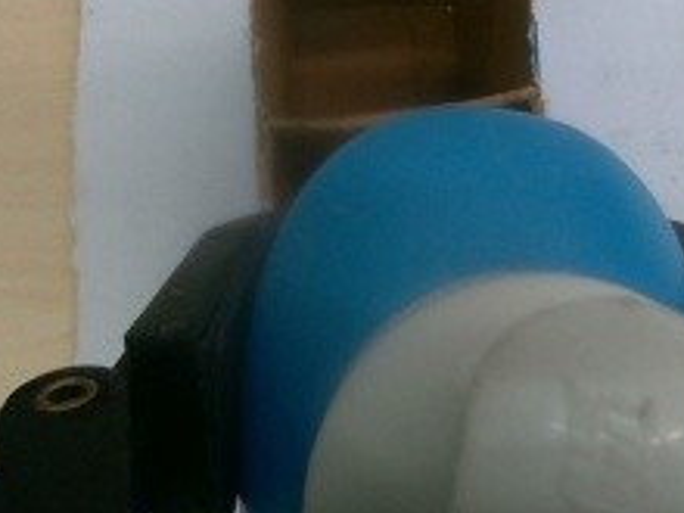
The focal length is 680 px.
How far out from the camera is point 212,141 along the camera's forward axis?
0.393 m

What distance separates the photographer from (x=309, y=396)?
0.241 ft

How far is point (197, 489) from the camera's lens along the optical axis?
0.077 metres

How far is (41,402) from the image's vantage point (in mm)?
71

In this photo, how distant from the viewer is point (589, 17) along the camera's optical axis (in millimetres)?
386

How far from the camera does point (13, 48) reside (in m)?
0.403

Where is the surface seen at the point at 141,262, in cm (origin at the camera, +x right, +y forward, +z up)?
(-11.4, 39.6, -0.3)

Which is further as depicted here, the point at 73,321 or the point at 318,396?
the point at 73,321

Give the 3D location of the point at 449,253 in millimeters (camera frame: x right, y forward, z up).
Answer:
(12, 71, 0)

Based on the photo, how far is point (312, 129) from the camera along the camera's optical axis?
0.226 metres

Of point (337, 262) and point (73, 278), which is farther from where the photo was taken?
point (73, 278)

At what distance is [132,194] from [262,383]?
340 millimetres

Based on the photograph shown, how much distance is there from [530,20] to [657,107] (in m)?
0.198

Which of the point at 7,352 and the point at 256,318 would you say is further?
the point at 7,352

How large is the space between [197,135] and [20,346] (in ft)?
0.521

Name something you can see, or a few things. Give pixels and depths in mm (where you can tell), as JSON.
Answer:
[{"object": "box", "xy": [393, 4], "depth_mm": 376}, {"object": "grey cap", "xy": [539, 455], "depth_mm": 51}, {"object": "bottle", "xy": [461, 219]}]

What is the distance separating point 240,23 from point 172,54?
4.4 cm

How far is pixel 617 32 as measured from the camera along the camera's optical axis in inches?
15.16
